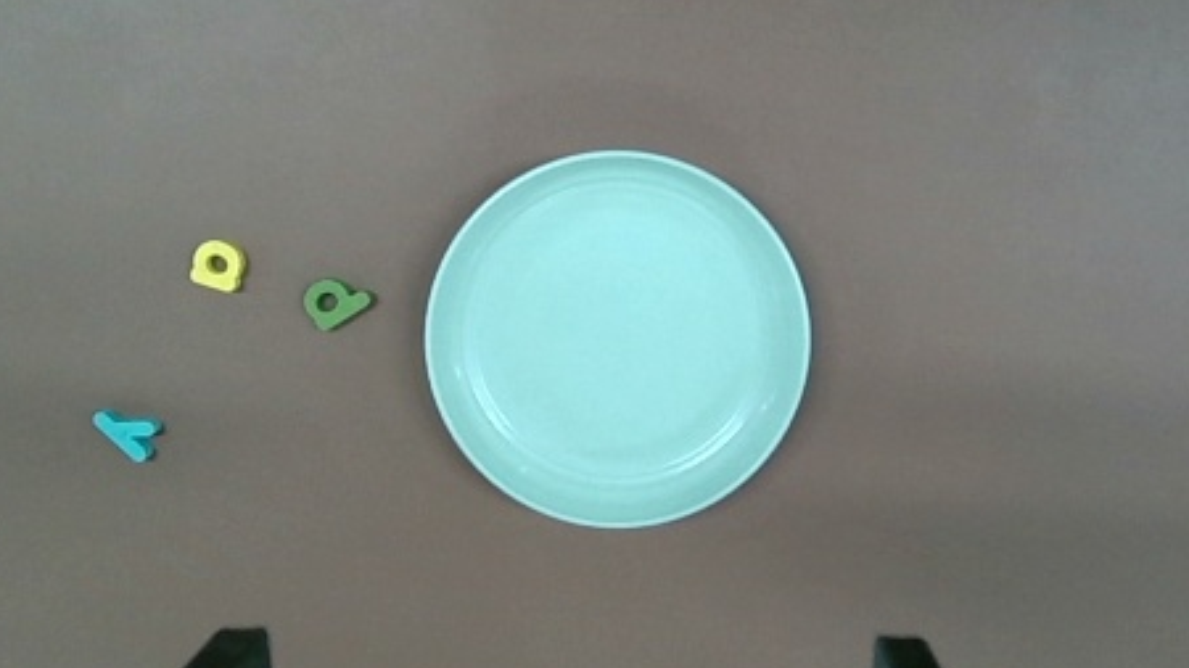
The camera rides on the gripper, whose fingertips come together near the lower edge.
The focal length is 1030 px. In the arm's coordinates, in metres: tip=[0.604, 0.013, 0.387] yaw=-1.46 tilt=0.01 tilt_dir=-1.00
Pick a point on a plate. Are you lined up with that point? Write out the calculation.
Plate: at (616, 320)
Where the gripper would land: (614, 317)
Offset right in the picture ≈ 0.002 m
Offset up in the picture ≈ -0.002 m
Picture right, in the arm's axes = (cos(yaw), sin(yaw)) = (cos(-1.46), sin(-1.46)) = (0.111, -0.994)
Picture up, in the arm's axes = (-sin(yaw), cos(yaw)) = (0.994, 0.111)
Move = offset right × picture right + offset up × picture up = 0.002 × (0.111, -0.994) + (-0.002) × (0.994, 0.111) = (-0.002, -0.002) m
Target = tip + move = (0.604, 0.013) + (-0.002, -0.002) = (0.602, 0.011) m
Length of the move = √((-0.002)² + (-0.002)²) = 0.003 m
Lined up (within 0.02 m)? 0.003 < 0.02, so yes
